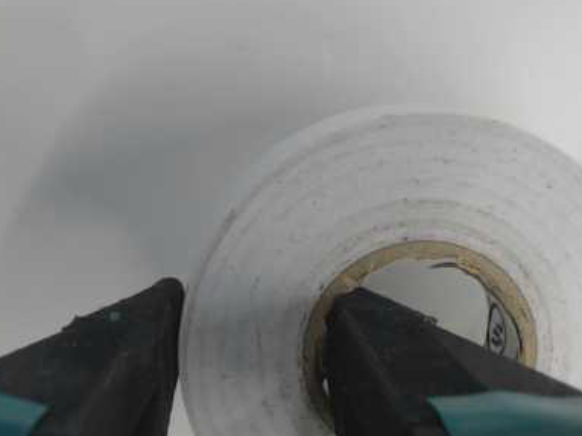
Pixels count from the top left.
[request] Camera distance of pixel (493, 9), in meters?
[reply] 0.176 m.
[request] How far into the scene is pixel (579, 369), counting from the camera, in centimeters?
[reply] 15.1 cm.
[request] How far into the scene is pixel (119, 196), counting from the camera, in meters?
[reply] 0.175 m.
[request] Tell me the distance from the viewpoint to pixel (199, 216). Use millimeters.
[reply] 177 mm.
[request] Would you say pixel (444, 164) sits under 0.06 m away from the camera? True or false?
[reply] False.
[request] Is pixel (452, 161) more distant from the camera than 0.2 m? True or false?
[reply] False.
